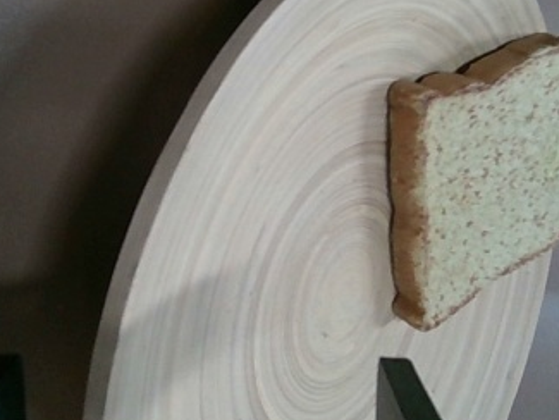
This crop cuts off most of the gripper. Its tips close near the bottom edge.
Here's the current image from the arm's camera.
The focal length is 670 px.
Input: How far apart are the jaw tips and the wooden plate at pixel (x=270, y=298) (millimetres)? Number only.
Output: 82
